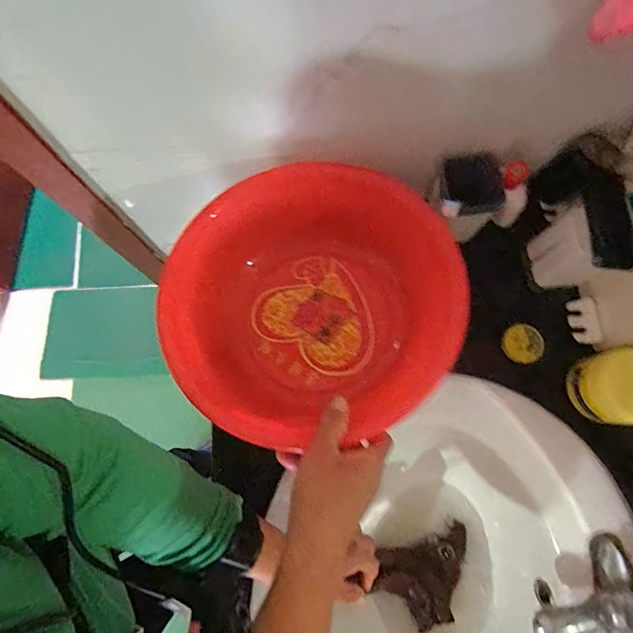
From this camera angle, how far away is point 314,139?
0.45 metres

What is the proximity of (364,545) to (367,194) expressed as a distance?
1.294 feet

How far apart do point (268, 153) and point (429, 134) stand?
0.18 metres

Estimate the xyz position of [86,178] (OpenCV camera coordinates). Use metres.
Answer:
(-0.277, -0.166, 0.495)

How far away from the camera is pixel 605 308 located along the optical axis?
51.0 centimetres

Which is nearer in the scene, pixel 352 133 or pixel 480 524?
pixel 352 133

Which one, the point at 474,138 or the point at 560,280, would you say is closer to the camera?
the point at 474,138

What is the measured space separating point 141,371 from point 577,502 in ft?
3.77

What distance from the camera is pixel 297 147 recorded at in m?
0.46

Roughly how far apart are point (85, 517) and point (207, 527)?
0.09 m

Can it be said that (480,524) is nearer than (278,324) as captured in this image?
No

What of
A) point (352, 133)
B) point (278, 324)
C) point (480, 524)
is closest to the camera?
point (352, 133)

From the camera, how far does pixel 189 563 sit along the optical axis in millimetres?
346

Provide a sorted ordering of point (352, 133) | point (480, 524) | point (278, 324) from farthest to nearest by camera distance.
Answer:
point (480, 524), point (278, 324), point (352, 133)

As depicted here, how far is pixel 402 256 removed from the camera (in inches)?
17.50

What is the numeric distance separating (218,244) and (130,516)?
28.2cm

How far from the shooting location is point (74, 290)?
1.33 meters

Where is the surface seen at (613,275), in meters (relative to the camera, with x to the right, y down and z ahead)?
(0.366, -0.051, 0.507)

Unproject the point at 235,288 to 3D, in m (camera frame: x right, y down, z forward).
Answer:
(-0.095, -0.032, 0.479)

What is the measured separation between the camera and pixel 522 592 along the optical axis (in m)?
0.52

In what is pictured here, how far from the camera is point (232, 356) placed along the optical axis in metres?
0.45

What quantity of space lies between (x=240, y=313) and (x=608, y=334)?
44.6 centimetres

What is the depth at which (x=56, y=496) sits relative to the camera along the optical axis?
0.884 feet
